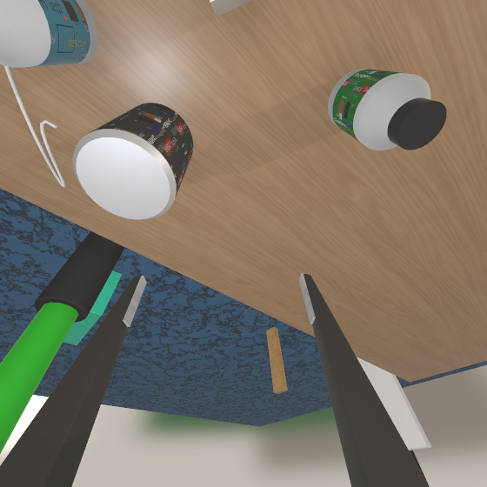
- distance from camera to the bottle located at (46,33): 14 centimetres
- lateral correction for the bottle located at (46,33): left
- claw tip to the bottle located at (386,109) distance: 17 centimetres
